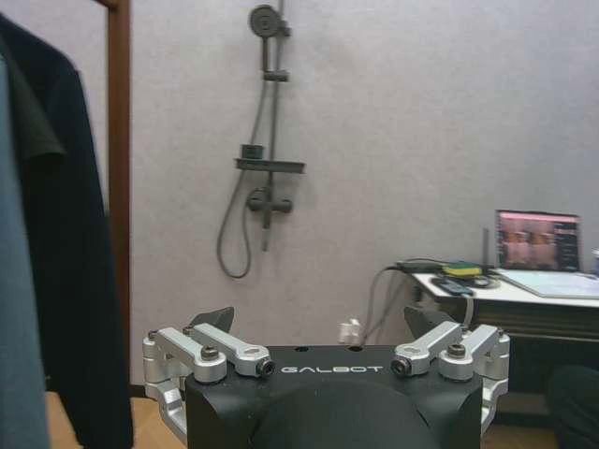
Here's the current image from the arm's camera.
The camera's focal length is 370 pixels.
| camera-to-spot at (292, 137) distance | 1.56 meters |
| the spot at (391, 88) ↔ the garment at (65, 263) distance | 1.40 meters |
| camera distance difference the spot at (391, 88) vs the spot at (73, 414) | 1.04 meters |
| line length the spot at (546, 428) to the spot at (384, 304) | 0.75 meters |
| line length the spot at (164, 22) to the spot at (73, 414) | 1.53 meters |
| real distance the spot at (292, 137) to the spot at (451, 277) | 0.84 meters |
| sensor-to-spot at (451, 277) distance | 1.28 meters |
